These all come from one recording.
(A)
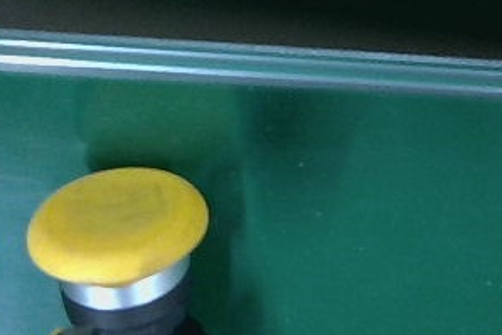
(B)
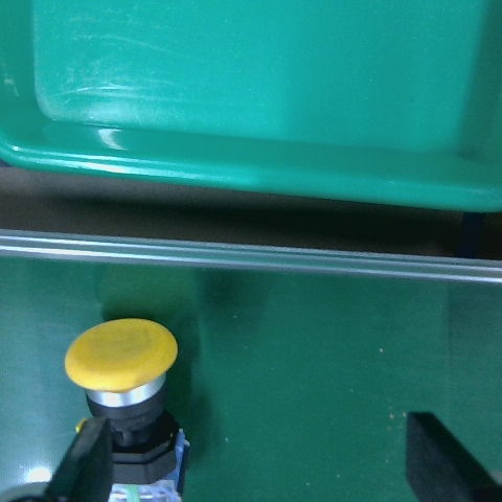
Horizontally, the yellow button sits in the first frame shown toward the left.
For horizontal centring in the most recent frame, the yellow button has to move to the right.
